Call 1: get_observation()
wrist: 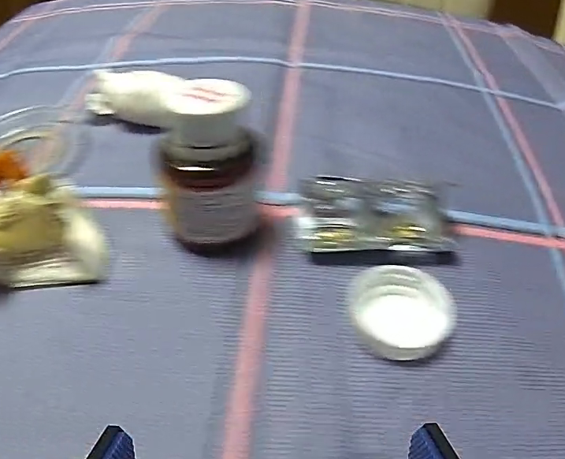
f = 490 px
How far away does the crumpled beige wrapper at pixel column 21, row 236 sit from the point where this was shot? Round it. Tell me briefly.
I'd estimate 19 cm.
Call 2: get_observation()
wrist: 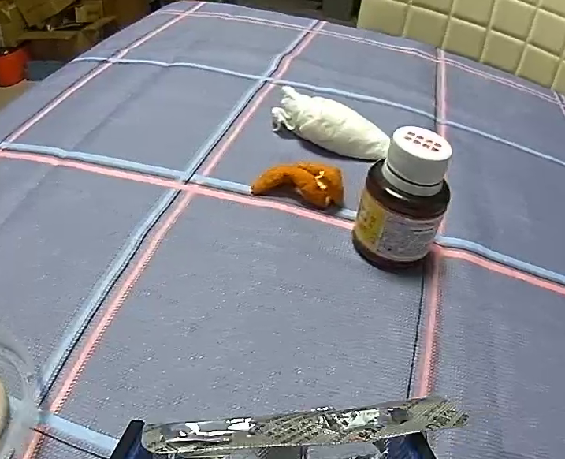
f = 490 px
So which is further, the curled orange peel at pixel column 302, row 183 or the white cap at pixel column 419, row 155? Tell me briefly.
It's the curled orange peel.
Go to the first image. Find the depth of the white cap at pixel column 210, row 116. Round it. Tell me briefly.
About 18 cm from the camera.
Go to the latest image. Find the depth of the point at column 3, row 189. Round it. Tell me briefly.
Depth: 28 cm.
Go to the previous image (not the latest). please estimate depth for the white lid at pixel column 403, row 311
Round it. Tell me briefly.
The depth is 19 cm.
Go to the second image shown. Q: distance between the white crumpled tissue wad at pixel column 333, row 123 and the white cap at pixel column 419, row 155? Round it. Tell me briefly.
Somewhere around 11 cm.
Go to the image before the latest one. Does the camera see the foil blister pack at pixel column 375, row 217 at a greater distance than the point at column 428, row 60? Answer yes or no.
No.
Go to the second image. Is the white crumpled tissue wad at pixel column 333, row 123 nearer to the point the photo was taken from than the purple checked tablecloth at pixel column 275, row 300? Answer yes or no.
No.
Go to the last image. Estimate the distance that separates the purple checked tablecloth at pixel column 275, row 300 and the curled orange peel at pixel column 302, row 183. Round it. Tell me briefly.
Roughly 8 cm in a straight line.
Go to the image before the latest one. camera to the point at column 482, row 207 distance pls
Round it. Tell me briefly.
Roughly 25 cm.
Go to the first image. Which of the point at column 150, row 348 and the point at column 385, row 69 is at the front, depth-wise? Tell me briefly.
The point at column 150, row 348 is in front.
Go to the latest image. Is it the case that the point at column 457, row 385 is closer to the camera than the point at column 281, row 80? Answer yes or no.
Yes.
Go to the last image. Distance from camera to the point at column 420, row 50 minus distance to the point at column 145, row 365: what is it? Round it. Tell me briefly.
Close to 34 cm.
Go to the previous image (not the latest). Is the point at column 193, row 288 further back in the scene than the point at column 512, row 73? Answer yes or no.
No.
